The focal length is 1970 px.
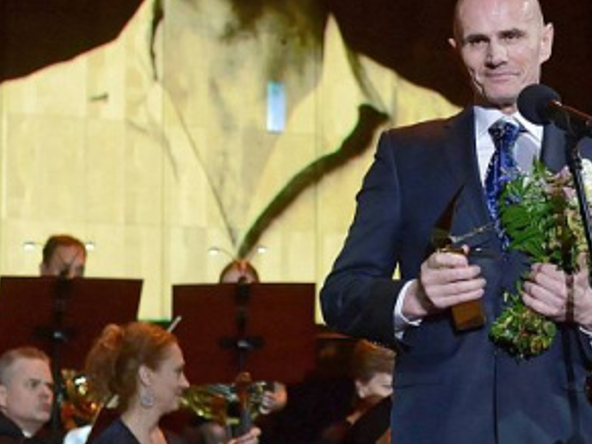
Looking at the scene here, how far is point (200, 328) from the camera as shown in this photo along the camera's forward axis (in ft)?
25.7

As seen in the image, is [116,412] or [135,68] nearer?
[116,412]

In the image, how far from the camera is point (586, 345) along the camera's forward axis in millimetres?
3064

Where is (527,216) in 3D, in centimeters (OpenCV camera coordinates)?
(35, -1, 300)

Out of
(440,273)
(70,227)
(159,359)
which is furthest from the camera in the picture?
(70,227)

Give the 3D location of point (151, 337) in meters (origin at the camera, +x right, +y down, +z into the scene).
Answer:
(-0.45, 0.36, 6.26)

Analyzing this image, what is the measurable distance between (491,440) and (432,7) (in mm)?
9400

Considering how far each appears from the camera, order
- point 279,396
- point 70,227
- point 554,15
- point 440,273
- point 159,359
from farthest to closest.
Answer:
point 554,15, point 70,227, point 279,396, point 159,359, point 440,273

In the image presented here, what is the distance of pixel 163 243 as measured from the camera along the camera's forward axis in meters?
11.2

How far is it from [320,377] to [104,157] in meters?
2.69

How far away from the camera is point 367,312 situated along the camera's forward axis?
10.2 feet

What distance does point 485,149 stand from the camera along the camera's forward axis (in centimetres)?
321

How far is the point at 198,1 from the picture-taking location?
37.1 feet

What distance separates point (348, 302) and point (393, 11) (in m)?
9.06

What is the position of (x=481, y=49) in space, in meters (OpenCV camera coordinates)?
(0.30, -0.27, 3.13)

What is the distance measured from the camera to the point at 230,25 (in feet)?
37.5

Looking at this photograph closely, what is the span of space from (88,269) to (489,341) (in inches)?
316

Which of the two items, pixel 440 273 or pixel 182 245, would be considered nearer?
pixel 440 273

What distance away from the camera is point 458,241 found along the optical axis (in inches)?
122

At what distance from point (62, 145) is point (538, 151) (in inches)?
307

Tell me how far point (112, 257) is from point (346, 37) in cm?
201

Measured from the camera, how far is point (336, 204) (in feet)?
38.9
